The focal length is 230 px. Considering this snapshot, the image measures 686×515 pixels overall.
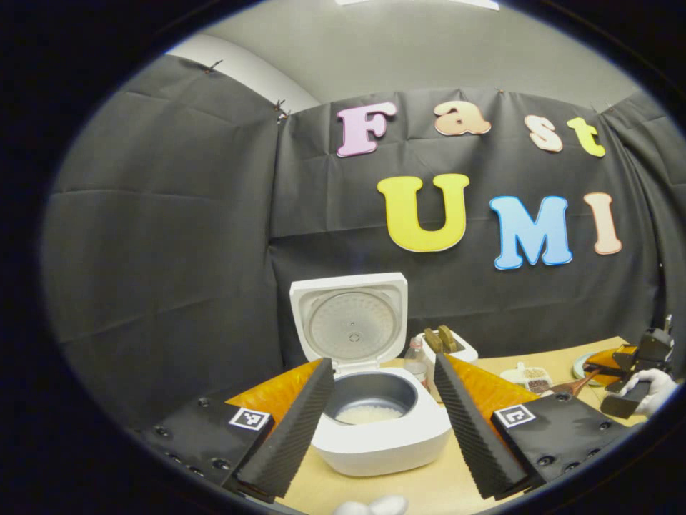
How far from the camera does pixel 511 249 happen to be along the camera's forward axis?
2.332 feet

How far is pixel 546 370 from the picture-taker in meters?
0.444

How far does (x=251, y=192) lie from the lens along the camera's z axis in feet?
3.217

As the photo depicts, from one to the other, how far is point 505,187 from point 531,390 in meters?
0.852

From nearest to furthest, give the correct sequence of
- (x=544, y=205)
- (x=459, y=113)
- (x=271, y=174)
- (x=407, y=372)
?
(x=407, y=372), (x=544, y=205), (x=459, y=113), (x=271, y=174)

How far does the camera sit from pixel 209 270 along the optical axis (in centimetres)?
75.7

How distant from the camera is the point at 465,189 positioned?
2.559 feet

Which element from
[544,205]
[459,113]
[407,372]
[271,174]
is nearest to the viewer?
[407,372]

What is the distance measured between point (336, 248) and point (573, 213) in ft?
3.530

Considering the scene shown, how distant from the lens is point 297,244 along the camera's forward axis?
1040 mm

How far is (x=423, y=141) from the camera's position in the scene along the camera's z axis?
33.38 inches

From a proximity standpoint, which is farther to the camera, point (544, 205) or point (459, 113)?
point (459, 113)

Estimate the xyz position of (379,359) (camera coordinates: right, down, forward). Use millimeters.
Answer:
(87, 309, 548)

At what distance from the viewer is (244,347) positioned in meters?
0.826

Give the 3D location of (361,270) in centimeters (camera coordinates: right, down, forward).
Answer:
(7.8, 6.2, 94.4)

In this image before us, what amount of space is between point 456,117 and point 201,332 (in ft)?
4.792

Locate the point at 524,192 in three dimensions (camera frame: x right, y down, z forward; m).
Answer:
(0.722, -0.316, 0.677)

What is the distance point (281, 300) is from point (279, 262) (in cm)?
20.9

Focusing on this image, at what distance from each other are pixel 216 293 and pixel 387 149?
984 millimetres

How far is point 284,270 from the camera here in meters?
1.060

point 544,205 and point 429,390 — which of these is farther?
point 544,205

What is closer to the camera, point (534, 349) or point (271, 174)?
point (534, 349)

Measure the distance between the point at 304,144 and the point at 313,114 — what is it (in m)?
0.268
